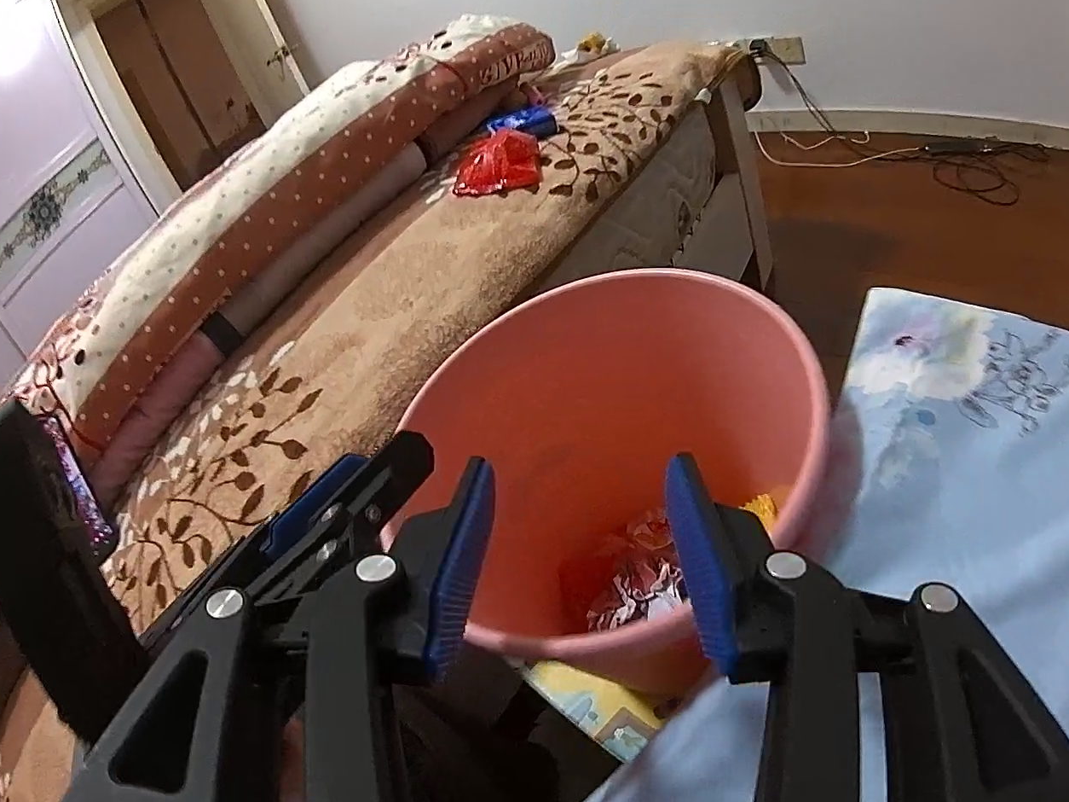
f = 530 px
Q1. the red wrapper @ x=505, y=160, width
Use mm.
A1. 89 millimetres

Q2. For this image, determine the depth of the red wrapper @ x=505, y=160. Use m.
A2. 0.515 metres

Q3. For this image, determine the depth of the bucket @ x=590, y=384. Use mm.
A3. 346 millimetres

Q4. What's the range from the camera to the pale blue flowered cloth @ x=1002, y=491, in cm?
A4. 16.5 centimetres

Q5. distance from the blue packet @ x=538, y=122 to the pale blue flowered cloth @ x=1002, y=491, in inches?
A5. 22.5 inches

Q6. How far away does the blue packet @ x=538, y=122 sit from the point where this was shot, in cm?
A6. 57.7 centimetres

